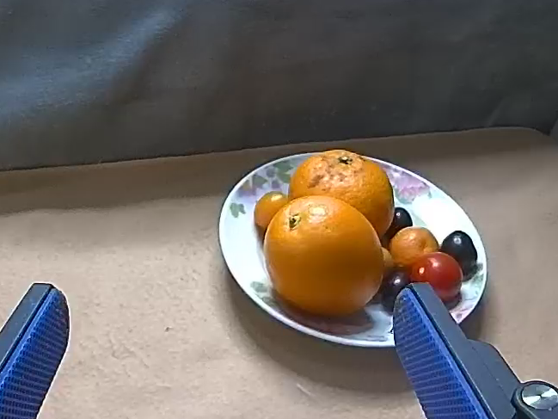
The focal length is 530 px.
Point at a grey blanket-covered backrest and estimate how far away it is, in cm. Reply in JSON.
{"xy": [153, 27], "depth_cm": 33.5}
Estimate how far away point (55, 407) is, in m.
0.24
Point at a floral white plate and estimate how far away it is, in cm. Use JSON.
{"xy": [420, 197], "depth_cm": 37.8}
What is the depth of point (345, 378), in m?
0.27
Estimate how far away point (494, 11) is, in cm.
41.2
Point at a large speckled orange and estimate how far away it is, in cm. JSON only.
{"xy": [325, 260], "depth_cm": 26.2}
